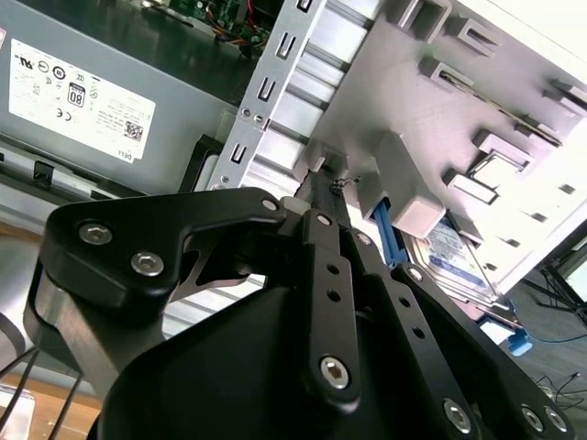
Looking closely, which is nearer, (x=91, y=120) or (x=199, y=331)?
(x=199, y=331)

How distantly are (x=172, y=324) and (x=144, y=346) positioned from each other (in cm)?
47.6

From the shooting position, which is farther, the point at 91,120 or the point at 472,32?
the point at 472,32

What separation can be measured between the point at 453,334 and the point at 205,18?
30.4cm

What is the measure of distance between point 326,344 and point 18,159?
22.7 centimetres

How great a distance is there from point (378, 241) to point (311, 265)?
35.3 centimetres

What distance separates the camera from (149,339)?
7.2cm

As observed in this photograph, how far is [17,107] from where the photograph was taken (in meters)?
0.204

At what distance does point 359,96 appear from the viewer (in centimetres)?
33.9

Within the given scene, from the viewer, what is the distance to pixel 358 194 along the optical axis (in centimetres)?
39.3

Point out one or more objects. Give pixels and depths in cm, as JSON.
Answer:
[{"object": "disk", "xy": [454, 252], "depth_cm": 32.4}]

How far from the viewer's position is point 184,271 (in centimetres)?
9.7

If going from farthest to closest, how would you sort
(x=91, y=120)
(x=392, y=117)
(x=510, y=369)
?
(x=392, y=117), (x=91, y=120), (x=510, y=369)

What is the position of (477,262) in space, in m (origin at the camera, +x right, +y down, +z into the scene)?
(0.169, 0.041, 0.330)

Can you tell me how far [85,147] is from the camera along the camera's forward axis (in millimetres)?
214

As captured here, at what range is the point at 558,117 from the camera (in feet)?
1.108

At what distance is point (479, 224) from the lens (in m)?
0.402

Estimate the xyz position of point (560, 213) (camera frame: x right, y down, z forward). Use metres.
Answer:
(0.297, -0.005, 0.398)
